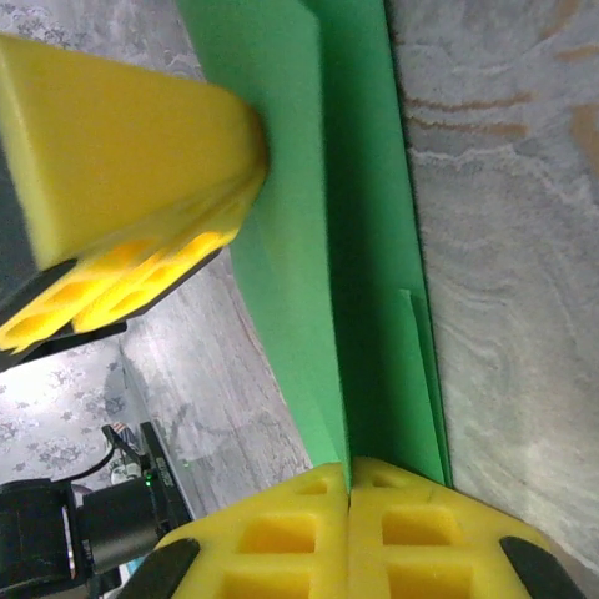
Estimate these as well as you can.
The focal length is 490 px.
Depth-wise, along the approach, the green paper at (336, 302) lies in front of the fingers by 1.4 cm.
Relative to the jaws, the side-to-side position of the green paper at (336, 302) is 0.3 cm left.
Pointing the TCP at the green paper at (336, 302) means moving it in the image up.
